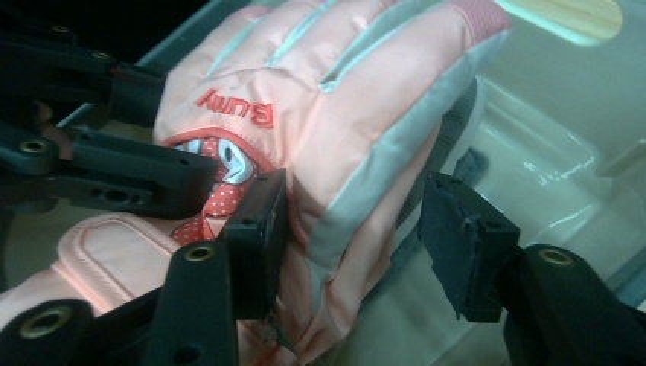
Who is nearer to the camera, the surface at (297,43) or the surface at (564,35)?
The surface at (297,43)
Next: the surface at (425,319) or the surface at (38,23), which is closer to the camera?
The surface at (38,23)
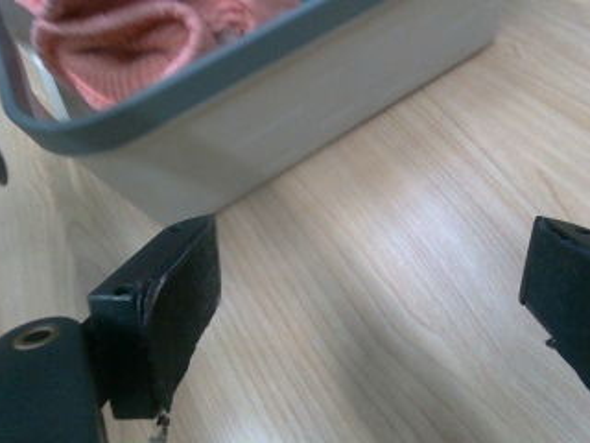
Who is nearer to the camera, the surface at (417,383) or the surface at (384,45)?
The surface at (417,383)
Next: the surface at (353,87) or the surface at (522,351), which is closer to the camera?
The surface at (522,351)
